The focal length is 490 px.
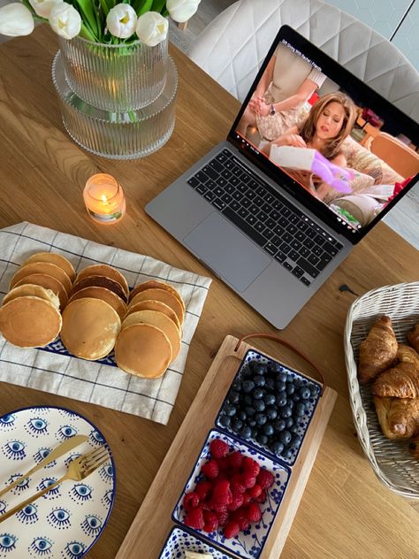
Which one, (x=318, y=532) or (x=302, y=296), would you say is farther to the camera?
(x=302, y=296)

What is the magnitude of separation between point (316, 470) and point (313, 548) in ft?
0.42

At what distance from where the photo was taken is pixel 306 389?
0.90 meters

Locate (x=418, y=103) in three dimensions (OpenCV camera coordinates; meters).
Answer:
(0.54, -0.45, 1.26)

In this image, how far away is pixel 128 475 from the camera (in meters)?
0.85

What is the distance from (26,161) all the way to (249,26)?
2.35 feet

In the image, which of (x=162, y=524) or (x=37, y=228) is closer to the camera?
(x=162, y=524)

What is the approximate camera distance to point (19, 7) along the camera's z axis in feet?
2.59

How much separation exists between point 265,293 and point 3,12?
68 centimetres

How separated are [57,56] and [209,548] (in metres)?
1.01

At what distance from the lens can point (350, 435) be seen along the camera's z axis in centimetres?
94

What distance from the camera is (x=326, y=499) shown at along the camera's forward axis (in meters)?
0.89

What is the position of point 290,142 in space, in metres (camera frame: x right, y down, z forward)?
(0.17, -0.28, 1.01)

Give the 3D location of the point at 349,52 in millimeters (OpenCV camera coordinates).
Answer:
(387, -627, 1351)

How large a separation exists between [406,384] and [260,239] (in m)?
0.41

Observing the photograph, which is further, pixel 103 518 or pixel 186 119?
pixel 186 119

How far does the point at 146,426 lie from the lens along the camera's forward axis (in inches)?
35.1

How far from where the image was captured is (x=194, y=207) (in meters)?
1.07

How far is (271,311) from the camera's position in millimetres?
998

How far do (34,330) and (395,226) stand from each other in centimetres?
169

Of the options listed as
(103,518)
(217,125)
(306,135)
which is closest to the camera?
(103,518)

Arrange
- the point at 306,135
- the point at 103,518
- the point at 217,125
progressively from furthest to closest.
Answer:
the point at 217,125 > the point at 306,135 > the point at 103,518

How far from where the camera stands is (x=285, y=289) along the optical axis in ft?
3.35
